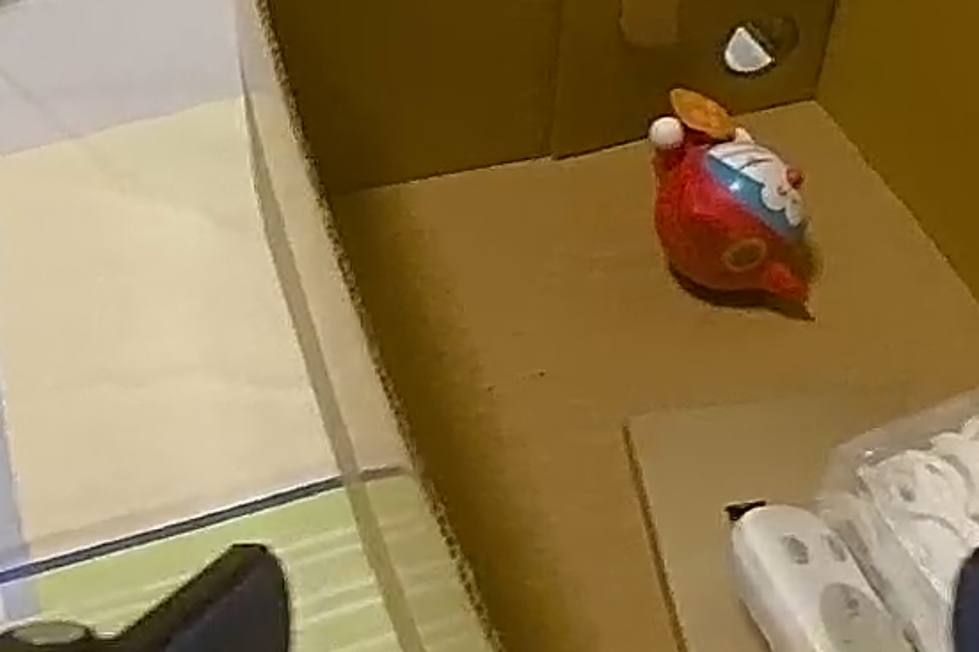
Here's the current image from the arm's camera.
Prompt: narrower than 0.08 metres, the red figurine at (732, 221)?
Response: yes

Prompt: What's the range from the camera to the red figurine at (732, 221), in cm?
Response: about 38.4 centimetres

